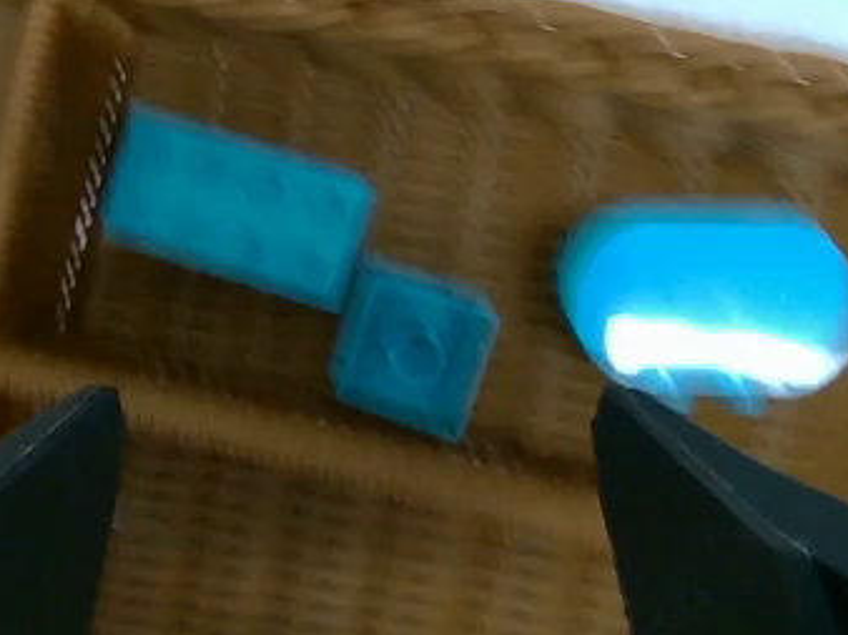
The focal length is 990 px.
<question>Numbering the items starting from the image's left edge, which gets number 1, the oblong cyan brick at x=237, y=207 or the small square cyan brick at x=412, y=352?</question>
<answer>the oblong cyan brick</answer>
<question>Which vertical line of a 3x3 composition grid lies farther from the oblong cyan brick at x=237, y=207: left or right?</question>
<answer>right</answer>
